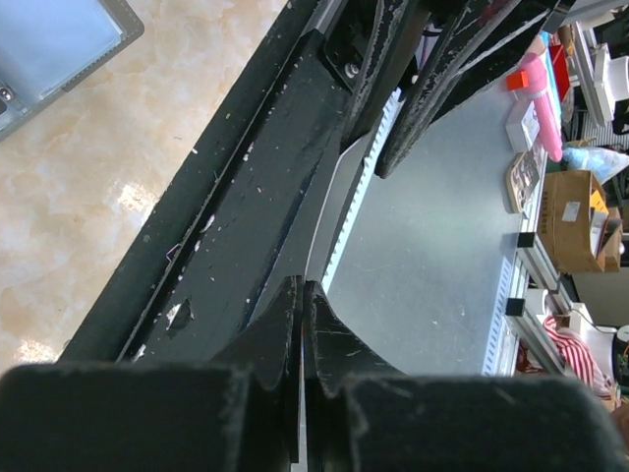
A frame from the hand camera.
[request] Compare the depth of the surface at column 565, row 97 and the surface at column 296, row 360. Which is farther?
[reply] The surface at column 565, row 97
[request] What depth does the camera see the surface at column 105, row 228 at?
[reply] 234 millimetres
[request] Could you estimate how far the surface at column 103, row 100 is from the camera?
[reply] 237 millimetres
